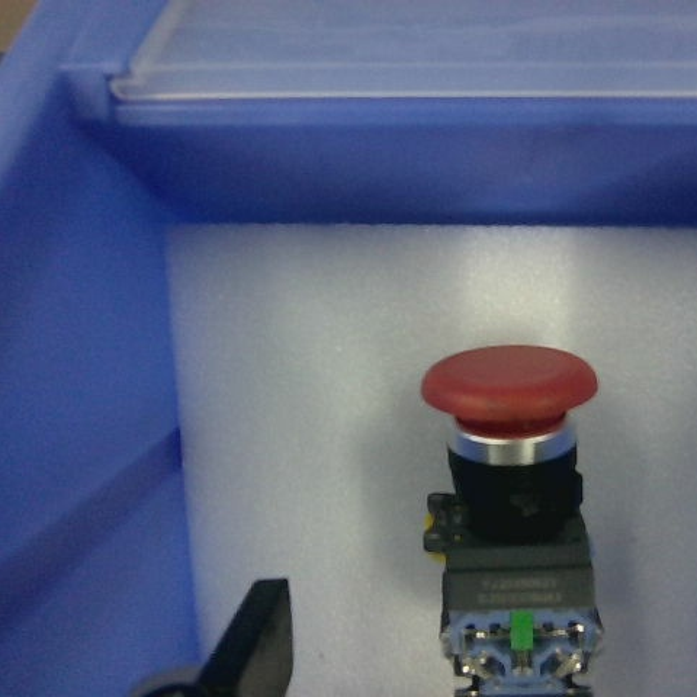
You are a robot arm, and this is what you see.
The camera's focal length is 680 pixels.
In image space, the end effector points at the red button after moving up.
